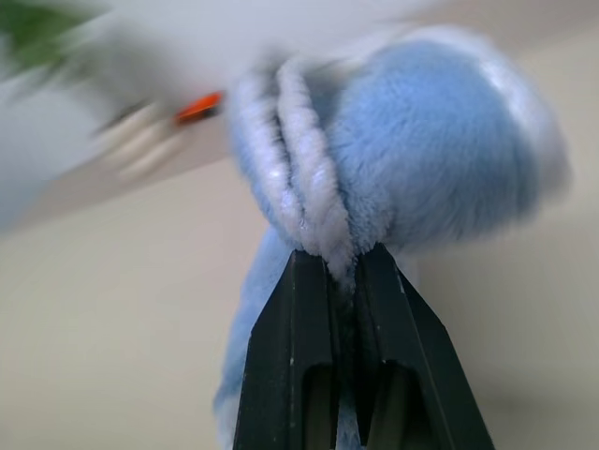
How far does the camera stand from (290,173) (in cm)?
7.8

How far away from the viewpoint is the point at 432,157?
7.9 centimetres

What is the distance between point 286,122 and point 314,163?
0.014 m

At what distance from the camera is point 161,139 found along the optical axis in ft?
1.765

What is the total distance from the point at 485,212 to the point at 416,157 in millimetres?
21

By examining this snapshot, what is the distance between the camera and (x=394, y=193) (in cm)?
8.0

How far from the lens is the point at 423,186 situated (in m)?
0.080

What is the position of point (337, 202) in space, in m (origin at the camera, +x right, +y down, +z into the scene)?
(0.008, -0.004, 0.073)

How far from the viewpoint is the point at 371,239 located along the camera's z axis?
0.075 meters

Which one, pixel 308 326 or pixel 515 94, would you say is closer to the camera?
pixel 308 326

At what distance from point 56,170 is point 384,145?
35.43 inches

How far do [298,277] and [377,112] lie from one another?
44 mm

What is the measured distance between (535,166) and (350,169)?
0.044 meters

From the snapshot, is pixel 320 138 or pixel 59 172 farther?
pixel 59 172

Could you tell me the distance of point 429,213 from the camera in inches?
3.16

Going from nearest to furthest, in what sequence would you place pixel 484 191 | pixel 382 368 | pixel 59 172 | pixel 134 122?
pixel 382 368 < pixel 484 191 < pixel 134 122 < pixel 59 172

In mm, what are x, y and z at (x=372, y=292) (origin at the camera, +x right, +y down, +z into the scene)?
(14, 12, 68)

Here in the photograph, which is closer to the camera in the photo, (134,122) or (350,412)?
(350,412)

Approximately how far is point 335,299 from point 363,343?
0.033 ft

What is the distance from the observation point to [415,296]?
69 mm

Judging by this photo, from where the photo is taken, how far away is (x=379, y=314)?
0.066 m

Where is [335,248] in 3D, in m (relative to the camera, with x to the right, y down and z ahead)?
(0.008, 0.005, 0.072)

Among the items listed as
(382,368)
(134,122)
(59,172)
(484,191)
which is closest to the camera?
(382,368)
